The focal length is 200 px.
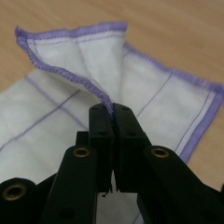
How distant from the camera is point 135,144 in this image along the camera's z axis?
76 mm

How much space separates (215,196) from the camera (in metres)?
0.054

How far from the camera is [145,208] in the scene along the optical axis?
72mm

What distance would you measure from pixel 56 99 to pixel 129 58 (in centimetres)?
8.2

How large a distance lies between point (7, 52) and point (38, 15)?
0.064 m

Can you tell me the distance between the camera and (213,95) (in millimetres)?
183

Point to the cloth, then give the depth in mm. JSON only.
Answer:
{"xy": [31, 135], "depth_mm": 138}

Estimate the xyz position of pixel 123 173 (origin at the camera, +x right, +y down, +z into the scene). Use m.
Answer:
(0.004, 0.023, 0.077)

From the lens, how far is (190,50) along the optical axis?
8.52 inches

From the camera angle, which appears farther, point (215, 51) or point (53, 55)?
point (215, 51)

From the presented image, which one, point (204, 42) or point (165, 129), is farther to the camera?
point (204, 42)

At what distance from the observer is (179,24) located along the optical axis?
239 mm

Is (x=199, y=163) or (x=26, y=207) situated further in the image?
(x=199, y=163)

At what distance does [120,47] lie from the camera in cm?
17.9

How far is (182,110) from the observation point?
0.172 m

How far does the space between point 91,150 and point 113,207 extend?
0.233 ft

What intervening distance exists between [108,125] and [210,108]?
0.122 m

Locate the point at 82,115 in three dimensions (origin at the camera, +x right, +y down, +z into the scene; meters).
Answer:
(-0.022, 0.002, 0.150)
